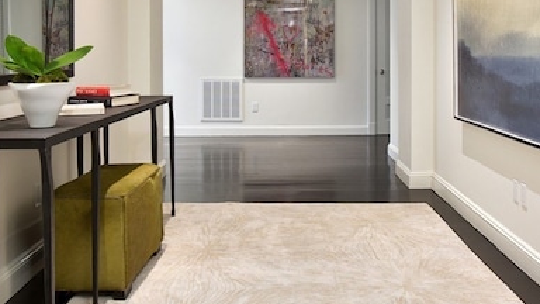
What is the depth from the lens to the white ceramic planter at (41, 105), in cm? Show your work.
Opposite edges: (9, 85), (72, 85)
Actual size across the view ≈ 23.6 cm
Apparent size = 72 − 9 = 63 px
Focal length ≈ 560 px
Depth = focal length × actual size ÷ apparent size = 560 × 23.6 ÷ 63 = 209.8 cm
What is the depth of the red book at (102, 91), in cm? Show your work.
Opposite edges: (74, 91), (138, 92)
Actual size across the view ≈ 34.5 cm
Apparent size = √((138 − 74)² + (92 − 91)²) = 64 px
Depth = focal length × actual size ÷ apparent size = 560 × 34.5 ÷ 64 = 301.9 cm
